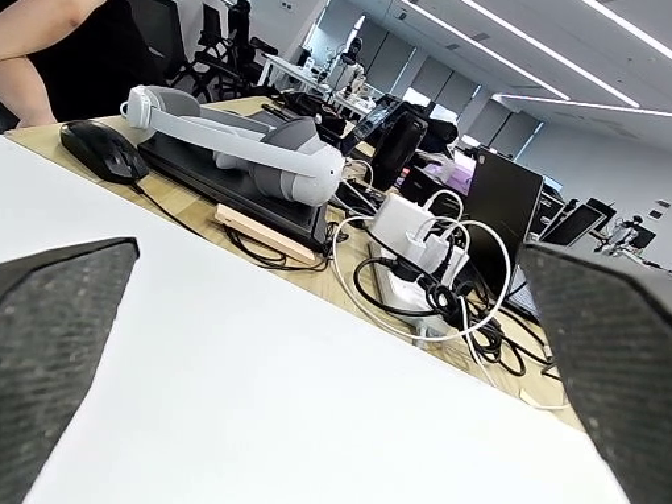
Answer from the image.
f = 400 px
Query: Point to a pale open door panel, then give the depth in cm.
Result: I can't see the pale open door panel here.
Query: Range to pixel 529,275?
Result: About 9.1 centimeters.
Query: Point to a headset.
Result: 239,144
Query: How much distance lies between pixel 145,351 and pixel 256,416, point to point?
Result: Close to 8.6 centimeters.
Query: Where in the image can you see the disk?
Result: This photo doesn't show any disk.
